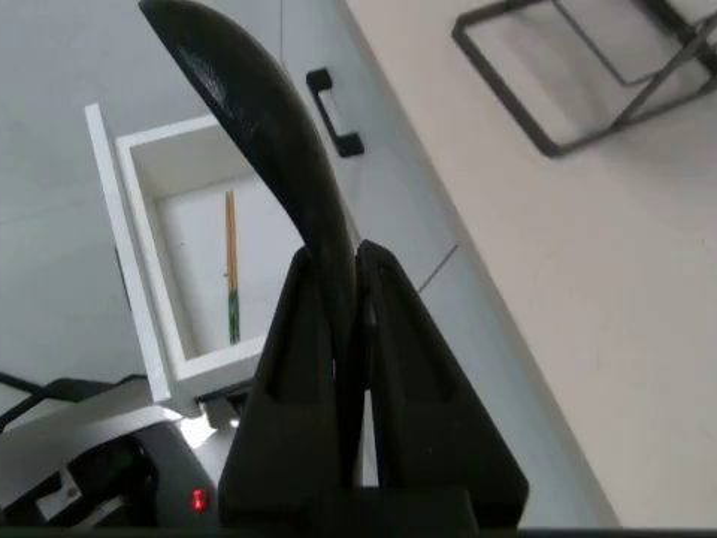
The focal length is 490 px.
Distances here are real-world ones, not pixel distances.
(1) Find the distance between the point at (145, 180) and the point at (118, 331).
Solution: 18.3 in
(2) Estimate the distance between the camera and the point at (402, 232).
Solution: 17.0 in
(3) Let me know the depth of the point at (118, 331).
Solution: 38.5 in
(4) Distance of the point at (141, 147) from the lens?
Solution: 23.6 in
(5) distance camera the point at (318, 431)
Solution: 3.0 in
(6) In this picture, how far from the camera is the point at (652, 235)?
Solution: 12.3 in
